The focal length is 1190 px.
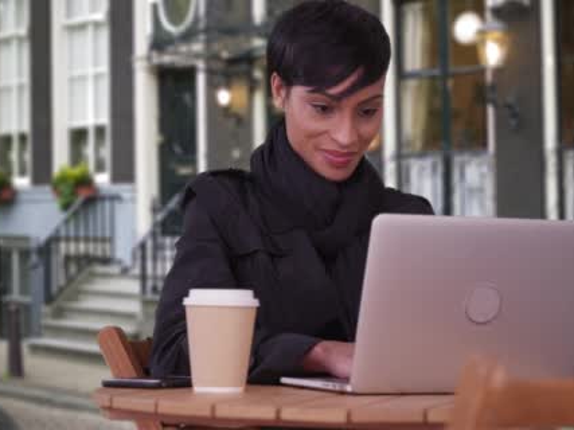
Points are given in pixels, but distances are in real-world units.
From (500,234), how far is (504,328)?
0.12 metres

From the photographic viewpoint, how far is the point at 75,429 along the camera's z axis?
573cm

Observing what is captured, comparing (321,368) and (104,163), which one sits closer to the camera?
(321,368)

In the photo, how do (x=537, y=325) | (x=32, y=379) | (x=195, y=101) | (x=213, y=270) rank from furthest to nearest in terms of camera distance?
1. (x=195, y=101)
2. (x=32, y=379)
3. (x=213, y=270)
4. (x=537, y=325)

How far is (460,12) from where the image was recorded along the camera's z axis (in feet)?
24.6

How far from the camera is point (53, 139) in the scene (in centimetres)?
711

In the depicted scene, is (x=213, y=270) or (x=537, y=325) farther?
(x=213, y=270)

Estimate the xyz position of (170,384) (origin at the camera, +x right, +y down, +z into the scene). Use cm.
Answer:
(-15, 22, 154)

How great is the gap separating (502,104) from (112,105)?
7.50 feet

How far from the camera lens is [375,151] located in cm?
776

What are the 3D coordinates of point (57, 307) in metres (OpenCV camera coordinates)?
(-1.44, 0.58, 7.53)

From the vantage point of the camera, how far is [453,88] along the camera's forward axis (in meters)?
7.51

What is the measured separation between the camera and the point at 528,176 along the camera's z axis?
274 inches

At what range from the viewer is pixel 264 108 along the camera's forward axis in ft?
26.2

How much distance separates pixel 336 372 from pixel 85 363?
18.8 ft

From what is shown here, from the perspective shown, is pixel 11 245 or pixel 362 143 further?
pixel 11 245

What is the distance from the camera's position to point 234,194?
178 centimetres

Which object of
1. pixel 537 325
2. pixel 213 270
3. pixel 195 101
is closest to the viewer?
pixel 537 325

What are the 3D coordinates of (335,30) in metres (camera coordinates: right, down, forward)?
(0.07, -0.26, 1.70)

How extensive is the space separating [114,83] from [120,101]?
20cm

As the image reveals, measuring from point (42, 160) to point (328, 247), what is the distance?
555 centimetres

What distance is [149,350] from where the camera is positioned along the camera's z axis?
183 centimetres

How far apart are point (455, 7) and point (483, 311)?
6384 mm
